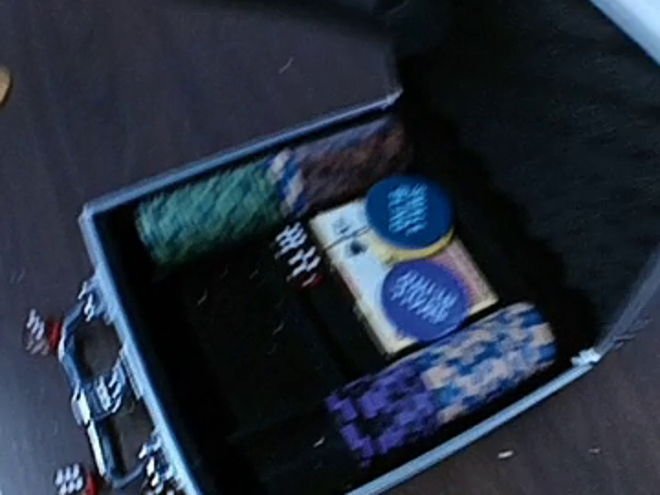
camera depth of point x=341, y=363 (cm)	31.8
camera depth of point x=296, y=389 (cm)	31.2
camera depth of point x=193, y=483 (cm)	25.6
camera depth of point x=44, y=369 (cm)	31.4
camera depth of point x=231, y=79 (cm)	44.2
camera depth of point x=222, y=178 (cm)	33.5
